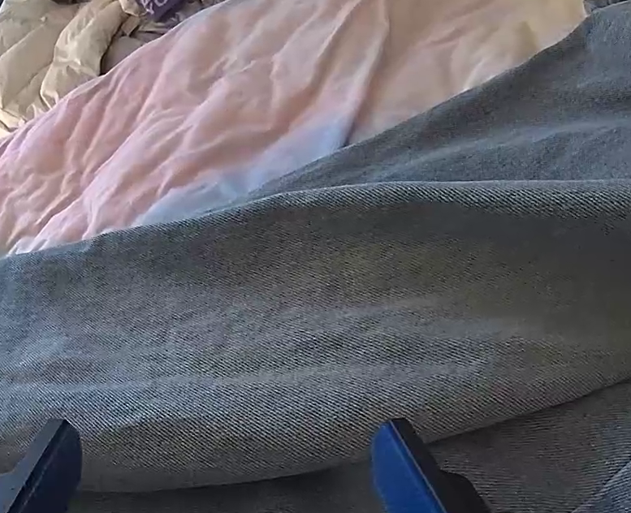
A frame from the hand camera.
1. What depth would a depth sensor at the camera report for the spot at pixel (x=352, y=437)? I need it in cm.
14.8 cm
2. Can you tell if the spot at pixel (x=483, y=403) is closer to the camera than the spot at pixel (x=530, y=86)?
Yes
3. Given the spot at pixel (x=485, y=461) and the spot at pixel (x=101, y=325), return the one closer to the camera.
The spot at pixel (x=485, y=461)
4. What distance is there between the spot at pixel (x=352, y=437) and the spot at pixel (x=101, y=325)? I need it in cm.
11.3 cm
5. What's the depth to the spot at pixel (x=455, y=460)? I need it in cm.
15.3 cm
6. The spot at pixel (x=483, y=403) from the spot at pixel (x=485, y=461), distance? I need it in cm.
2.1 cm
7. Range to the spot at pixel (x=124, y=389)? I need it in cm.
16.8 cm
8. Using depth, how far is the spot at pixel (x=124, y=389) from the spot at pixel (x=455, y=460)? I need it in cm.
12.0 cm
